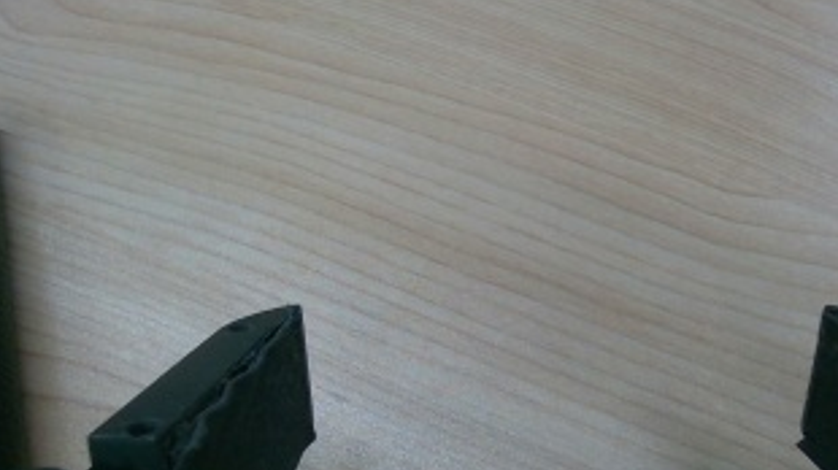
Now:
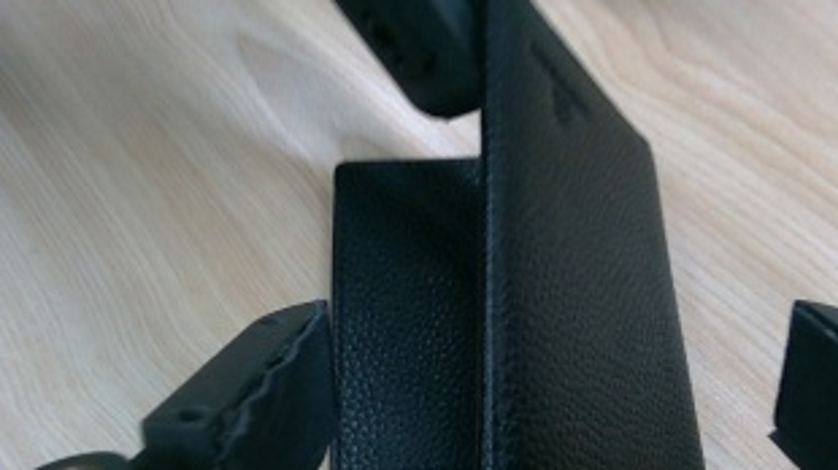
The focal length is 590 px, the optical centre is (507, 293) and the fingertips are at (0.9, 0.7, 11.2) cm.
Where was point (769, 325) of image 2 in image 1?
[212, 221]
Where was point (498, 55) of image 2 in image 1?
out of view
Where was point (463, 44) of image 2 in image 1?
out of view
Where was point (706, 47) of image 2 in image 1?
out of view
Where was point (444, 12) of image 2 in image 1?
out of view
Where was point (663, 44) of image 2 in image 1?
out of view
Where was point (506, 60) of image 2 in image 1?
out of view
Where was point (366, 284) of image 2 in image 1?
out of view
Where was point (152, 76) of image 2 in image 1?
out of view
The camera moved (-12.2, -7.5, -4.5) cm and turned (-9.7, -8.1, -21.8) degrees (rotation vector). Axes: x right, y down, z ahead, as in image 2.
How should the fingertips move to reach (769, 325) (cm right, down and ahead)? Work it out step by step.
Same point in image 1: (212, 221)
Lens distortion: small
Corrected for the turn = (212, 221) rotated by (9.7, 8.1, 21.8) degrees = (362, 35)
Disparity in x = 362 - 769 = -407 px
Pixels from centre = 362 - 507 = -145 px
Depth = (focal length * move right - pixels from centre * move ahead) / disparity = (590 * (-12.2) - (-145) * (-4.5)) / (-407) = (-7198 - 652.5) / (-407) = -7850.5 / (-407) = 19.3 cm
Right of the camera = (x - centre x) * depth / focal length = (769 - 507) * 19.3 / 590 = 8.6 cm
Down from the camera = (y - centre y) * depth / focal length = (325 - 293) * 19.3 / 590 = 1.0 cm
From the fingertips = (right, down, depth) - fingertips = (8.6, 1.0, 19.3) - (0.9, 0.7, 11.2) = (7.7, 0.3, 8.1) cm
Between the fingers? no
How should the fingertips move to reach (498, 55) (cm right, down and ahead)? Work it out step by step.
Same point in image 1: out of view, so can't triangulate
Estimated depth ~ 12.8 cm
Right of the camera = (x - centre x) * depth / focal length = (498 - 507) * 12.8 / 590 = -0.2 cm
Down from the camera = (y - centre y) * depth / focal length = (55 - 293) * 12.8 / 590 = -5.2 cm
From the fingertips = (right, down, depth) - fingertips = (-0.2, -5.2, 12.8) - (0.9, 0.7, 11.2) = (-1.1, -5.9, 1.6) cm
Between the fingers? no
